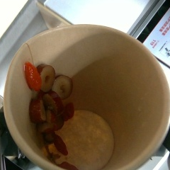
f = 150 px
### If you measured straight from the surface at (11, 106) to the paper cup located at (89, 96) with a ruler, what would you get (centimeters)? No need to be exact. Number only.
10

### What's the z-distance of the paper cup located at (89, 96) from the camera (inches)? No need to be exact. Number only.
6

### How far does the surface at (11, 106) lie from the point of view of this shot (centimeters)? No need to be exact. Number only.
7

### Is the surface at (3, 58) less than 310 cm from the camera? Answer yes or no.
yes

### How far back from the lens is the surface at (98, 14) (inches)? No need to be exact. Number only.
57

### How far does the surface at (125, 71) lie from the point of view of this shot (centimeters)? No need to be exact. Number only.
11

